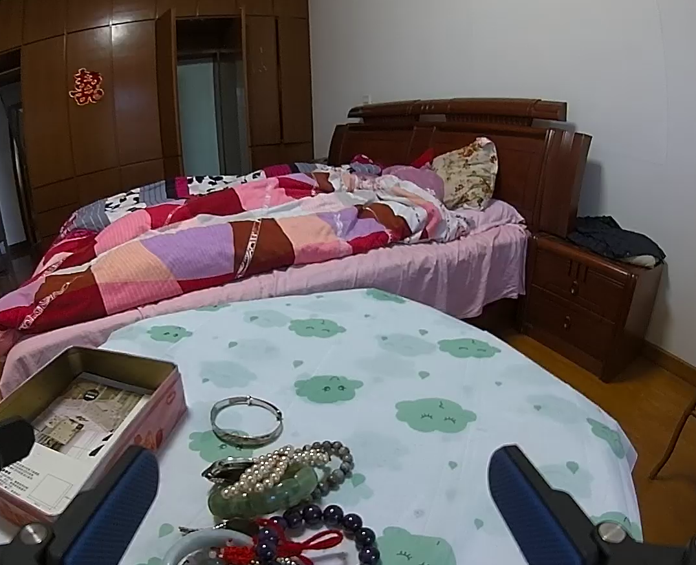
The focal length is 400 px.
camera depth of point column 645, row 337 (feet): 4.7
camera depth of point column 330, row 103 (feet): 10.9
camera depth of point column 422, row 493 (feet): 0.8
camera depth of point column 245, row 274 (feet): 3.5
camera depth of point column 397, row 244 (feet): 4.5
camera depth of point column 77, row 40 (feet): 7.3
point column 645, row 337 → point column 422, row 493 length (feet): 5.8
